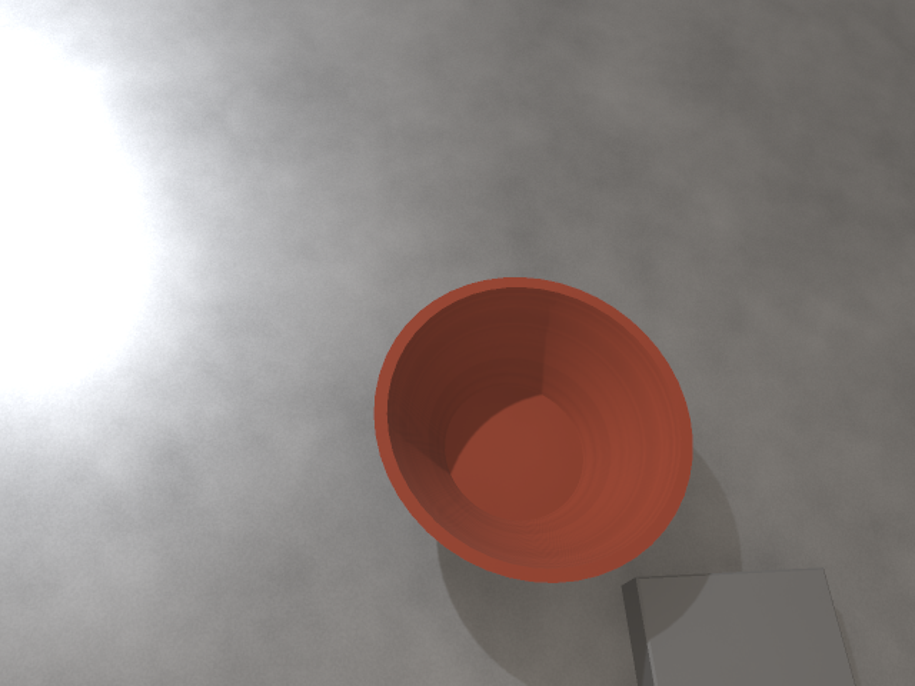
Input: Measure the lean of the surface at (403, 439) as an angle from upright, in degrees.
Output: 35
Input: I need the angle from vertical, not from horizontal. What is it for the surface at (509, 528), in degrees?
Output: 38
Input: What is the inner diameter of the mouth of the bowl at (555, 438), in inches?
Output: 4
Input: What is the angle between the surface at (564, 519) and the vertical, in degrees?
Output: 38
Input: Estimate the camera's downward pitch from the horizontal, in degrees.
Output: 61
